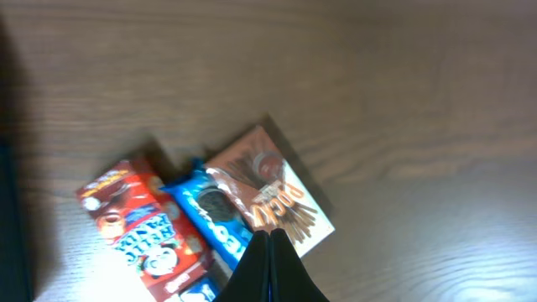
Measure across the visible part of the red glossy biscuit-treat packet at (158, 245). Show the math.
Real size ≈ 13.8 cm
Opposite edges: (106, 173), (188, 285)
Size in pixels = √((188 − 106)² + (285 − 173)²) = 139 px
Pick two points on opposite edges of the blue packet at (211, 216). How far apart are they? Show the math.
Real size ≈ 4.2 cm
Opposite edges: (198, 228), (229, 201)
Size in pixels = √((229 − 198)² + (228 − 201)²) = 41 px
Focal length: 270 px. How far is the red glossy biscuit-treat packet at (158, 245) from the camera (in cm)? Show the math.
Distance = focal length × real size ÷ size in pixels = 270 × 13.8 ÷ 139 = 26.8 cm
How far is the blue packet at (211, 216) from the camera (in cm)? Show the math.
Distance = focal length × real size ÷ size in pixels = 270 × 4.2 ÷ 41 = 27.7 cm
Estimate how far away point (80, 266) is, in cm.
30.4
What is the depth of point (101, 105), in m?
0.30
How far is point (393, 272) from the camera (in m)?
0.36
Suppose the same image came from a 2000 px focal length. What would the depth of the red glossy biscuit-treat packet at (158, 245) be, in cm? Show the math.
Distance = focal length × real size ÷ size in pixels = 2000 × 13.8 ÷ 139 = 198.6 cm
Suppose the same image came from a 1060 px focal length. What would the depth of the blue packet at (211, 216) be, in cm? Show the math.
Distance = focal length × real size ÷ size in pixels = 1060 × 4.2 ÷ 41 = 108.6 cm
